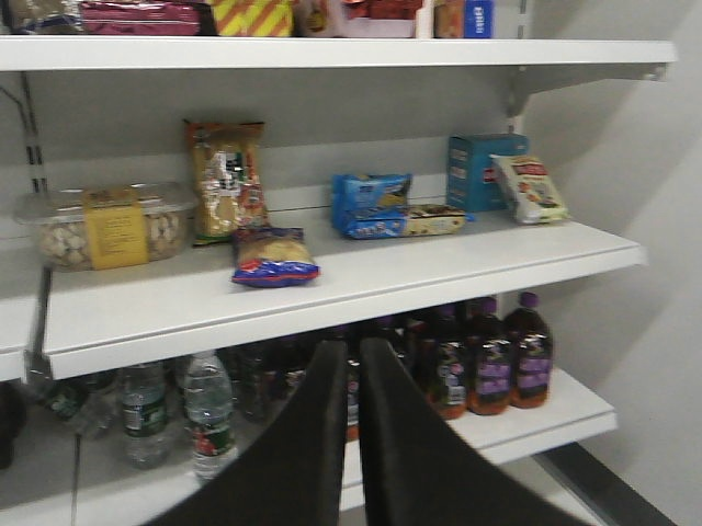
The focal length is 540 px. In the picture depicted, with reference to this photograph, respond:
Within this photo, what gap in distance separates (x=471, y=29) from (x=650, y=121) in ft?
1.41

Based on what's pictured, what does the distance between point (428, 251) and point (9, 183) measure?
0.65m

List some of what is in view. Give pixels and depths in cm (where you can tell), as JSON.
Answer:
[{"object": "clear tub", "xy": [104, 226]}, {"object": "blue carton", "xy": [473, 169], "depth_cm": 107.5}]

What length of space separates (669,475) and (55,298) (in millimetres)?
1108

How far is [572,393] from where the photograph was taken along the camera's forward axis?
3.365ft

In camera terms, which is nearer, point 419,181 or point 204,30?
point 204,30

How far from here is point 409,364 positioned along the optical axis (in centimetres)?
92.7

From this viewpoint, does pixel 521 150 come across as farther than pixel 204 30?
Yes

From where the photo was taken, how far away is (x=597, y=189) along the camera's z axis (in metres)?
1.08

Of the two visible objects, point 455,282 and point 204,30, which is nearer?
point 204,30

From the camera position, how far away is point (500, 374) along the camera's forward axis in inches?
36.72

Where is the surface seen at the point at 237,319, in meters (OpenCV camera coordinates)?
(-0.137, 0.089, 0.652)

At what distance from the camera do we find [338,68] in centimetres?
98.4

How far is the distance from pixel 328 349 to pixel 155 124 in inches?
34.03

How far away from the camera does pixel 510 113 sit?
1.17m

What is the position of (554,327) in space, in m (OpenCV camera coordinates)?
(0.455, 0.185, 1.230)

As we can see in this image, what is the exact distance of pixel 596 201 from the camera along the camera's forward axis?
1.09m

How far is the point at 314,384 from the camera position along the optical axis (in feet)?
0.31
